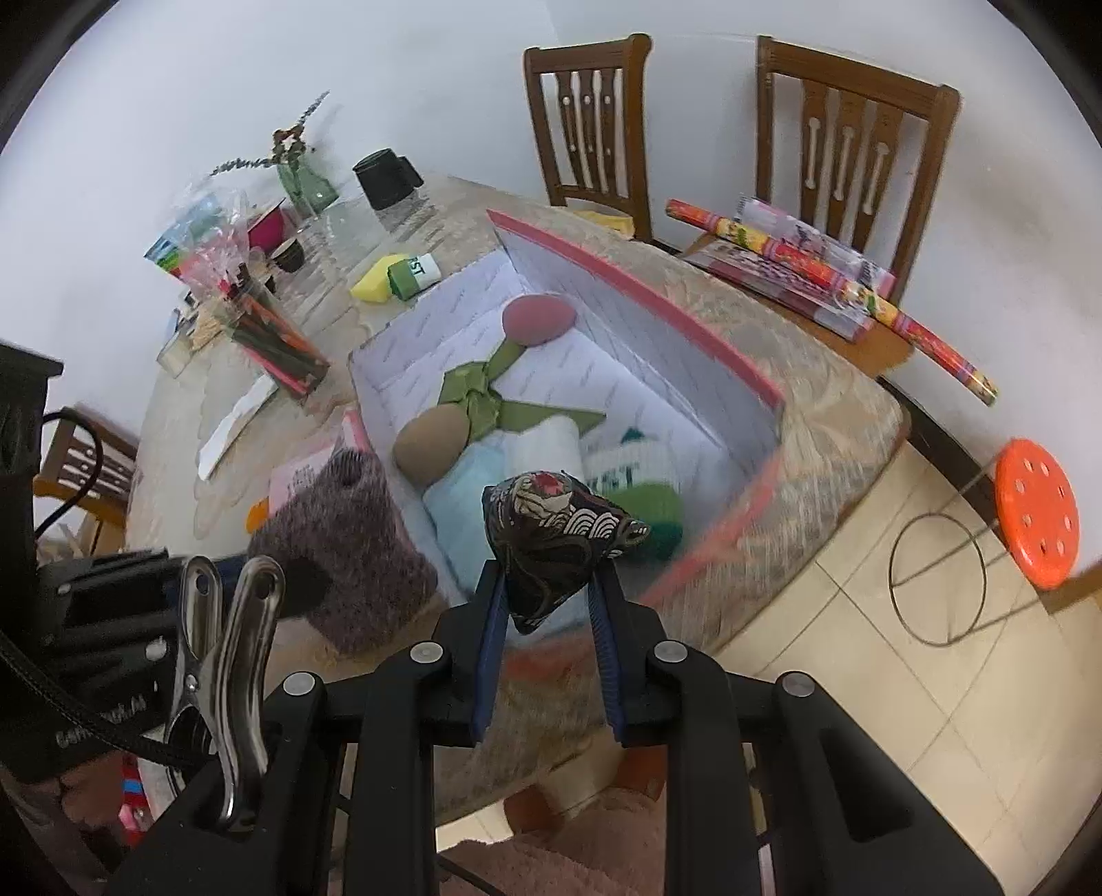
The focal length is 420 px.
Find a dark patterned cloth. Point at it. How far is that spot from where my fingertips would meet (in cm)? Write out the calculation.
Where the fingertips would meet: at (555, 579), depth ≈ 12.9 cm
Dark patterned cloth: at (549, 530), depth ≈ 10.3 cm
Ahead = object depth − fingertip depth = 10.3 − 12.9 = -2.6 cm
Right of the fingertips ≈ -0.2 cm
Down from the fingertips ≈ -2.0 cm
Straight-line distance = √(ahead² + right² + down²) = √((-2.6)² + (-0.2)² + (-2.0)²) = 3.3 cm
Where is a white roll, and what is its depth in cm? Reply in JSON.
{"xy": [549, 446], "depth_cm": 21.9}
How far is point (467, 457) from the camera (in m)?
0.253
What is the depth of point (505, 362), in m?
0.314
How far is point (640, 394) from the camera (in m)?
0.267
